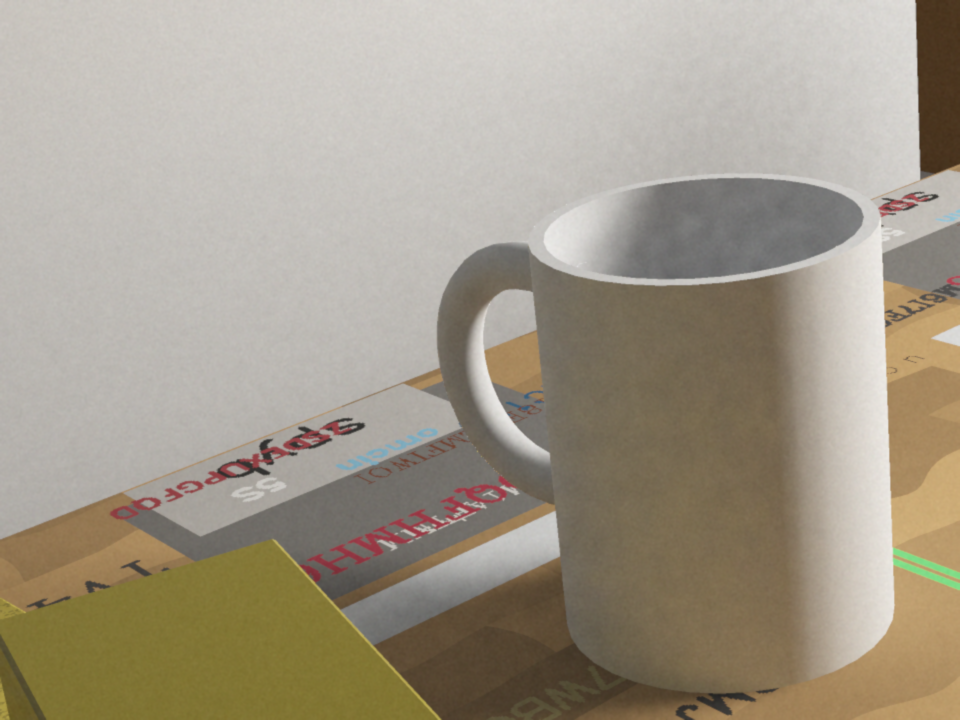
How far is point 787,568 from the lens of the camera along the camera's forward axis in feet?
1.191

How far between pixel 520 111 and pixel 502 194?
3.4 cm

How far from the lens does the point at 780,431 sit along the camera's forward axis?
1.159ft

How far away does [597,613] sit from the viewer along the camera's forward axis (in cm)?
38.1

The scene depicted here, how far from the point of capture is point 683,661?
371 millimetres

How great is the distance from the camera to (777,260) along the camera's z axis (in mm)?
401

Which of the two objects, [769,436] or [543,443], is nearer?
[769,436]

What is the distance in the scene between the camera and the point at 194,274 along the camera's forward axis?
2.323 ft

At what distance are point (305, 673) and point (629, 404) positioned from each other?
4.51 inches

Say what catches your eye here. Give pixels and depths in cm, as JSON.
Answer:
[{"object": "mug", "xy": [700, 422], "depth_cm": 35.2}]

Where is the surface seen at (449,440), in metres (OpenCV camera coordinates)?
(-0.008, 0.020, 0.496)

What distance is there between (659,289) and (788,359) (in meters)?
0.027

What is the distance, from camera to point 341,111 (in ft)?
2.402

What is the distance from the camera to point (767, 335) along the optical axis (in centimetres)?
34.6

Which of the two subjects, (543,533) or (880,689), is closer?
(880,689)

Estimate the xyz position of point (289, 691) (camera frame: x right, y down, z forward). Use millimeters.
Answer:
(-24, 42, 254)

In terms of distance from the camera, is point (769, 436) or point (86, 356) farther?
point (86, 356)

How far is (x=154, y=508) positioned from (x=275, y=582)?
7.89 inches
